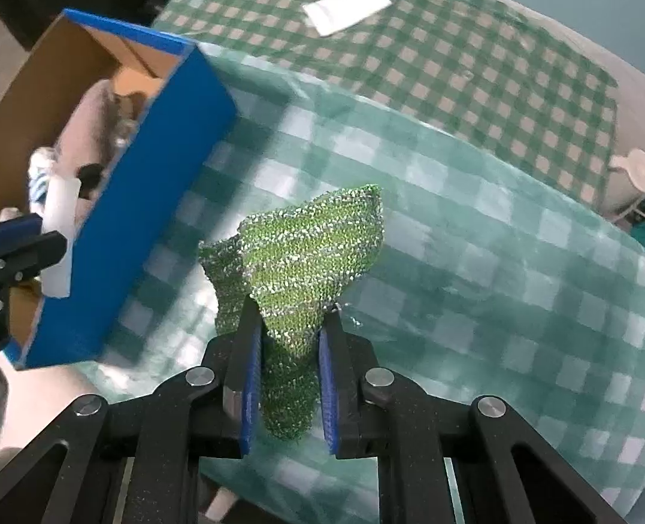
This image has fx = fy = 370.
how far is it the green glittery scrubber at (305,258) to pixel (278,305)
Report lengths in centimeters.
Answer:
roughly 1.6 centimeters
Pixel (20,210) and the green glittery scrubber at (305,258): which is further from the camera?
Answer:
pixel (20,210)
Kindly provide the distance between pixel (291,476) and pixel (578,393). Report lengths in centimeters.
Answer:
roughly 27.7 centimeters
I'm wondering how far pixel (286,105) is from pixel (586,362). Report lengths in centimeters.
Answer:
roughly 38.8 centimeters
